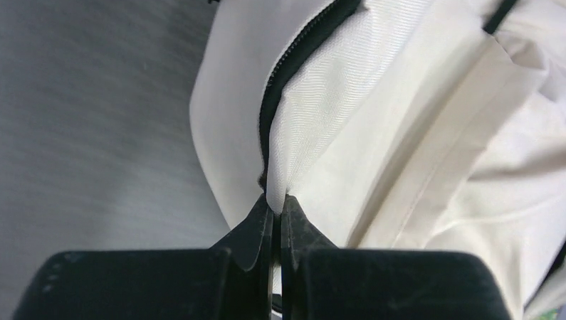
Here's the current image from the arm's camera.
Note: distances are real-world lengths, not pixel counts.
**Give an estimate of the distance between the spot at pixel (86, 40) and the spot at pixel (460, 259).**
260 mm

**Judging by depth only, is the spot at pixel (50, 100) nearer to the viewer than the spot at pixel (460, 259)?**
No

**How far off is the spot at pixel (86, 40) from whoever took this picture?**
215 mm

**Can you tell how far the spot at pixel (159, 61) is from the camera?**
238 mm

